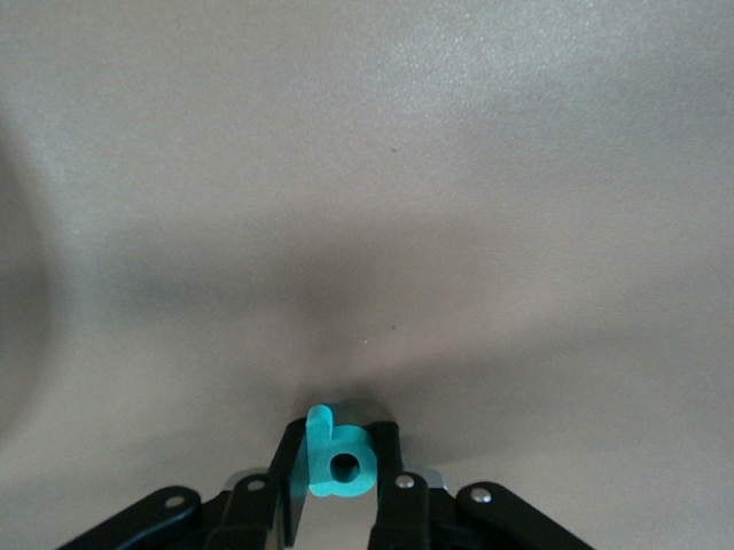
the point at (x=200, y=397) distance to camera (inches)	6
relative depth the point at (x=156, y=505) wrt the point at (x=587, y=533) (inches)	-2
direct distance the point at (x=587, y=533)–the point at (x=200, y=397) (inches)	6
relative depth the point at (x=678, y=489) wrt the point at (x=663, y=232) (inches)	1
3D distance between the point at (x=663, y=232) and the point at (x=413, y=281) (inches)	3
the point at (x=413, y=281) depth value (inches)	5
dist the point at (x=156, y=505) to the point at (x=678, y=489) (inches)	7
